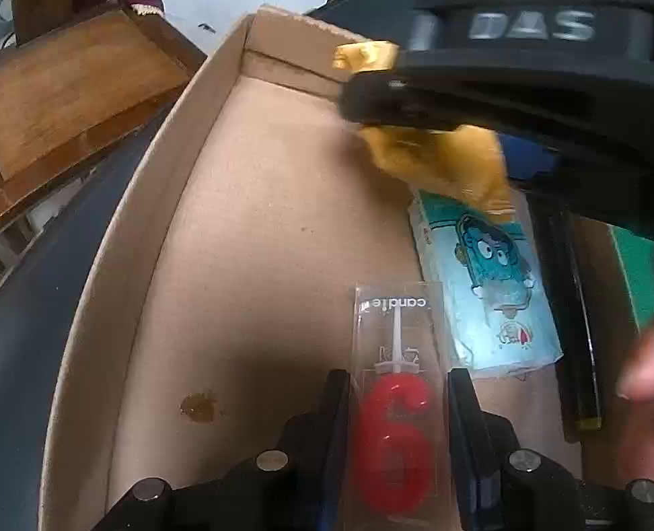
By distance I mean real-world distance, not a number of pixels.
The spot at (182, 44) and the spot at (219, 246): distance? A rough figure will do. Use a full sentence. The Euclidean distance from the spot at (182, 44) to the spot at (219, 246) measures 62 centimetres.
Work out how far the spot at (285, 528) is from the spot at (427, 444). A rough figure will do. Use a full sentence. The distance separating the spot at (285, 528) and the spot at (427, 444) is roughly 5 centimetres.
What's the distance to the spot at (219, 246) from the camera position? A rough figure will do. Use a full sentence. Seen from the camera, the spot at (219, 246) lies at a depth of 14 centimetres.
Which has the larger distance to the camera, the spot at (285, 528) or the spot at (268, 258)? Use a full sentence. In this photo, of the spot at (285, 528) and the spot at (268, 258), the more distant one is the spot at (268, 258).
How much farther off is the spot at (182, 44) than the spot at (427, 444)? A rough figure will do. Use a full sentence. The front-to-back separation from the spot at (427, 444) back to the spot at (182, 44) is 50 centimetres.
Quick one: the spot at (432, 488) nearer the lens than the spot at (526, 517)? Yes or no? No.
